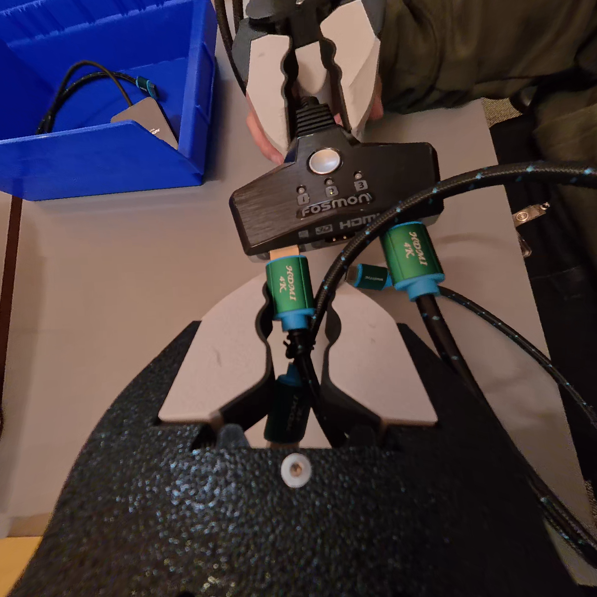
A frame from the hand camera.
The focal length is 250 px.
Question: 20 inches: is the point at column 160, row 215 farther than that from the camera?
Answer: No.

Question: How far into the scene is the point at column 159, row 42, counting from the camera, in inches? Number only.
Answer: 12.4

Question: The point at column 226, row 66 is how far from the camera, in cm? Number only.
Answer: 31.9

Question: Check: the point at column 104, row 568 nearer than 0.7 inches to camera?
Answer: No.

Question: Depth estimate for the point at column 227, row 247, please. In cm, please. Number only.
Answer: 27.9

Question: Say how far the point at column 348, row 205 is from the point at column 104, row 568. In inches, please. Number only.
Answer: 4.8

